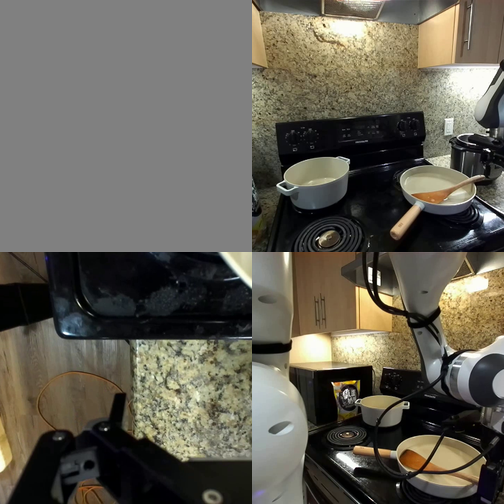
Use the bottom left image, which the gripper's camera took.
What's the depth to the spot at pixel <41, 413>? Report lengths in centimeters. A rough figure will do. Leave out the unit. 140
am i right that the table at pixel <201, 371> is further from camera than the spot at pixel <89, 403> No
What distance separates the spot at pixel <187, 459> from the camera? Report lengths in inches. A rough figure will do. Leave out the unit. 14
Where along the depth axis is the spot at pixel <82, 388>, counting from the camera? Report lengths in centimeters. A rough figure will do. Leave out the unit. 132
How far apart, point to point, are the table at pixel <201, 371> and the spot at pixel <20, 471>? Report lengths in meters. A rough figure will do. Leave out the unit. 1.53
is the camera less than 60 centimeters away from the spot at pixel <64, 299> Yes
